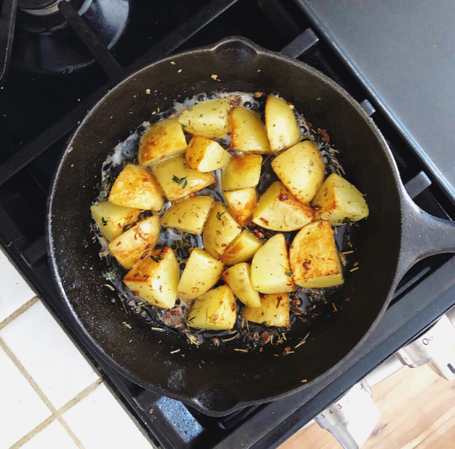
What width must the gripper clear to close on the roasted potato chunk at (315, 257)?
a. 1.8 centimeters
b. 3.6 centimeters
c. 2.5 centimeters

b.

